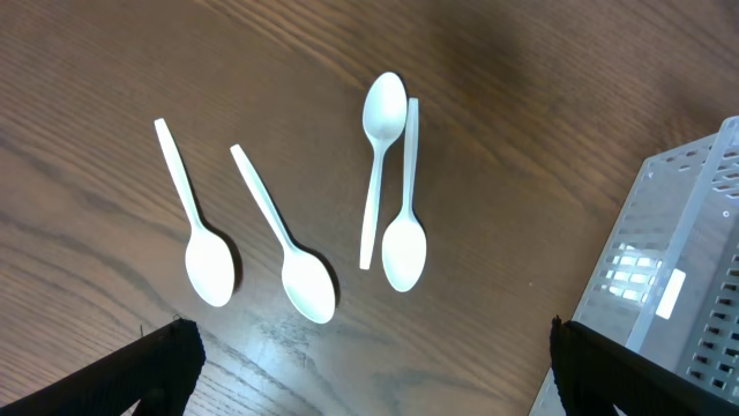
Could you work out how far sideways the hand must move to line up with the slim white plastic spoon @ (404, 240) in inches? A rough figure will do. Leave out the unit. Positive means right.
Answer:
1
Along the approach vector, what's the offset from the TCP to the slim white plastic spoon @ (404, 240) in inches? A rough figure will do. Leave out the unit.
Answer:
8
Figure out whether the white perforated plastic basket @ (652, 250) lies left or right of the hand.
Answer:
right
What's the distance to the white perforated plastic basket @ (652, 250) from the camera position in inches? A rough figure will do. Leave out the unit.
Answer:
11
